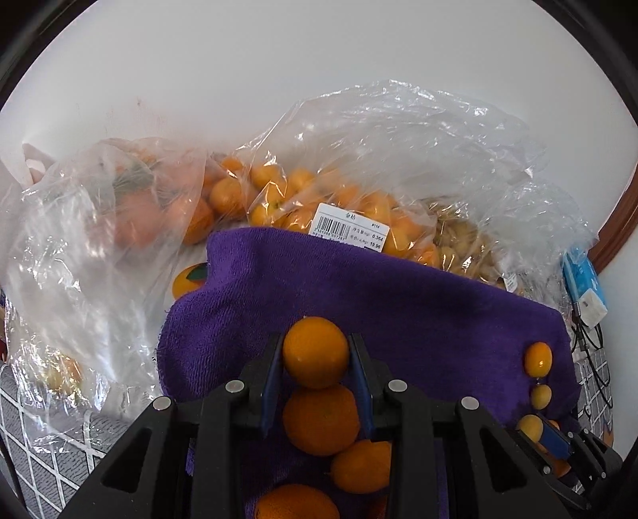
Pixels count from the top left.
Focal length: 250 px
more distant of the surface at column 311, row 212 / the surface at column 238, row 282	the surface at column 311, row 212
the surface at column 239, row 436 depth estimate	6.4 cm
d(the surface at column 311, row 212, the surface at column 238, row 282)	8.3 cm
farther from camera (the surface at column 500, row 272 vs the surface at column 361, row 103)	the surface at column 500, row 272
